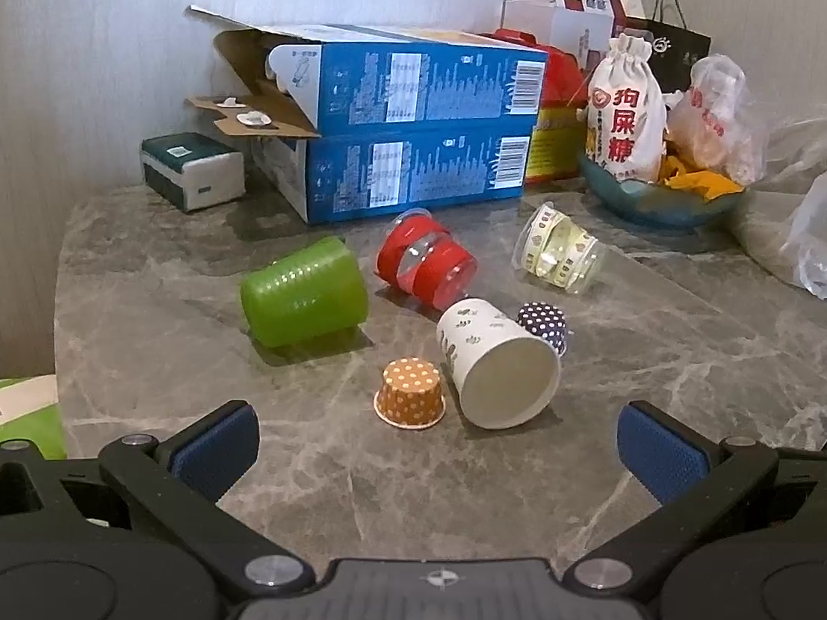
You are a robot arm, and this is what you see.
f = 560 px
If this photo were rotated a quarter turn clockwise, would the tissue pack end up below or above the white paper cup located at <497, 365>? Above.
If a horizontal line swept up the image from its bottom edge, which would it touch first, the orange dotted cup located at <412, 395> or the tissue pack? The orange dotted cup.
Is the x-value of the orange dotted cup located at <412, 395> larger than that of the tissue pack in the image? Yes.
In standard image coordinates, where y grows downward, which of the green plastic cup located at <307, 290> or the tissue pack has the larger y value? The green plastic cup.
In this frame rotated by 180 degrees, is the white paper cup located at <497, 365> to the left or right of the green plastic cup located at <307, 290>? Left.
